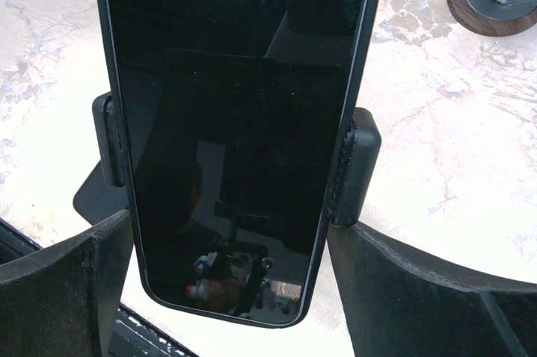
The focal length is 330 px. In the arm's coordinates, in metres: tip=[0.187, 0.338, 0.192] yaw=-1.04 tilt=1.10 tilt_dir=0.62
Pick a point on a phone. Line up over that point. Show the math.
Phone: at (235, 70)
Spot straight below the gripper: (229, 216)
Gap right in the picture ≈ 0.013 m
Gap up in the picture ≈ 0.036 m
Picture right, in the arm's axes = (cos(yaw), sin(yaw)) = (cos(-1.04), sin(-1.04)) = (0.506, -0.862)
Picture up, in the arm's axes = (-sin(yaw), cos(yaw)) = (0.862, 0.506)
Move = gap right × picture right + gap up × picture up = 0.013 × (0.506, -0.862) + 0.036 × (0.862, 0.506) = (0.038, 0.007) m
Target = tip + move = (0.187, 0.338) + (0.038, 0.007) = (0.225, 0.345) m
Distance to move = √(0.038² + 0.007²) = 0.039 m
Already lined up (within 0.02 m)? 0.039 ≥ 0.02, so no
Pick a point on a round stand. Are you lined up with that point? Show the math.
Round stand: at (490, 18)
Spot straight below the gripper: (229, 216)
Gap right in the picture ≈ 0.231 m
Gap up in the picture ≈ 0.209 m
Picture right, in the arm's axes = (cos(yaw), sin(yaw)) = (cos(-1.04), sin(-1.04)) = (0.506, -0.862)
Picture up, in the arm's axes = (-sin(yaw), cos(yaw)) = (0.862, 0.506)
Move = gap right × picture right + gap up × picture up = 0.231 × (0.506, -0.862) + 0.209 × (0.862, 0.506) = (0.297, -0.093) m
Target = tip + move = (0.187, 0.338) + (0.297, -0.093) = (0.484, 0.245) m
Distance to move = √(0.297² + (-0.093)²) = 0.311 m
Lined up (within 0.02 m)? 0.311 ≥ 0.02, so no
